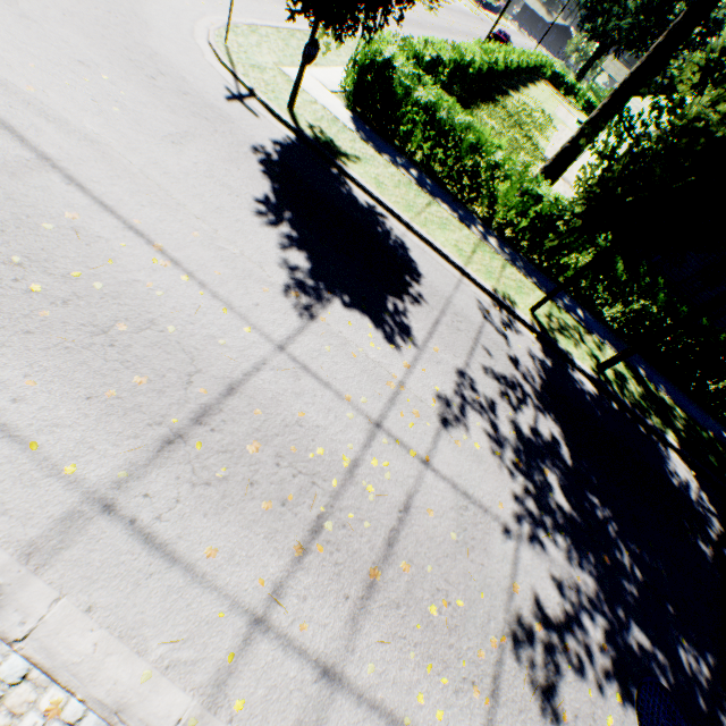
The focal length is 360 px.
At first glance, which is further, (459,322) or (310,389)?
(459,322)

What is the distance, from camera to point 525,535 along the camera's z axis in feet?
18.0

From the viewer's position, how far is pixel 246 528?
377 cm

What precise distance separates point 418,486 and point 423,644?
1.75 m

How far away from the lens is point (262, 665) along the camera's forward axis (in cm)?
325

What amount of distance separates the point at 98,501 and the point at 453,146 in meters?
11.5

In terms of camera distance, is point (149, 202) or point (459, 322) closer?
point (149, 202)

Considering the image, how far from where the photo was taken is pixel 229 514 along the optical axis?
376 cm

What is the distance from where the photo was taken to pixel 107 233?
487cm

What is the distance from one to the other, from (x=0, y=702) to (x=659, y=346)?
48.9 ft

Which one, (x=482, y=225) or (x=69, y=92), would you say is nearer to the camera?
(x=69, y=92)

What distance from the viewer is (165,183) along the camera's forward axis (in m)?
5.87

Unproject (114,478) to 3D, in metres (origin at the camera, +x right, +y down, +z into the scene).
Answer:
(-2.38, 1.10, 3.47)

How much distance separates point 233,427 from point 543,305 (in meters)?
9.00

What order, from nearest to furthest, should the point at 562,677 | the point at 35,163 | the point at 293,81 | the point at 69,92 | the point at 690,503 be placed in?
the point at 562,677 → the point at 35,163 → the point at 69,92 → the point at 690,503 → the point at 293,81

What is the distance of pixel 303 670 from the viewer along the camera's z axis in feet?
11.0

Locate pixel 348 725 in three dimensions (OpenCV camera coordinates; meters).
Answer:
(-0.13, 3.31, 3.32)

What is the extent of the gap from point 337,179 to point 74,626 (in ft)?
28.8

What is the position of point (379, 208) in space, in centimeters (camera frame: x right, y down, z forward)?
(40, -377, 883)

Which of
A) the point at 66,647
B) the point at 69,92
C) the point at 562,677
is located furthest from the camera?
the point at 69,92

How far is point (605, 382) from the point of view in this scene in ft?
30.4

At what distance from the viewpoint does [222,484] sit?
3.88 meters

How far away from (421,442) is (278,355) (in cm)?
249
